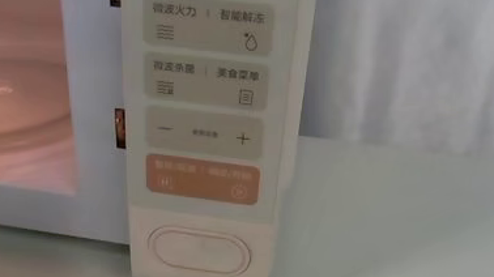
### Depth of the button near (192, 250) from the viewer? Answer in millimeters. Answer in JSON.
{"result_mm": 284}

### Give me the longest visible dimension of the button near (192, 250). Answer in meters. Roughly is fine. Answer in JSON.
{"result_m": 0.06}

